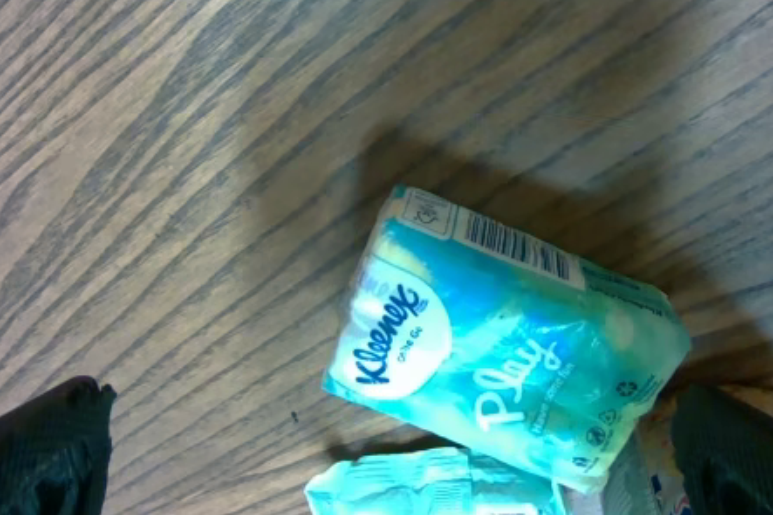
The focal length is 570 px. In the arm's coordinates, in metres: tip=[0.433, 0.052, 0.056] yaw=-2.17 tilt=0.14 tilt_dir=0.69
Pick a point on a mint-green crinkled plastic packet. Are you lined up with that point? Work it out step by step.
Mint-green crinkled plastic packet: pixel (508, 346)
Spot straight below the gripper: (425, 300)
Gap right in the image: about 0.019 m
Gap up in the image: about -0.010 m
Image right, in the arm's axes = (cos(yaw), sin(yaw)) = (cos(-2.17), sin(-2.17)) = (-0.564, -0.826)
Image up, in the arm's axes = (-sin(yaw), cos(yaw)) = (0.826, -0.564)
Move = gap right * image right + gap up * image up = 0.019 * (-0.564, -0.826) + (-0.010) * (0.826, -0.564) = (-0.019, -0.010) m
Goal = tip + move = (0.433, 0.052) + (-0.019, -0.010) = (0.414, 0.042) m
Length of the move = sqrt((-0.019)^2 + (-0.010)^2) = 0.021 m
Lined up (within 0.02 m)? 0.021 >= 0.02, so no
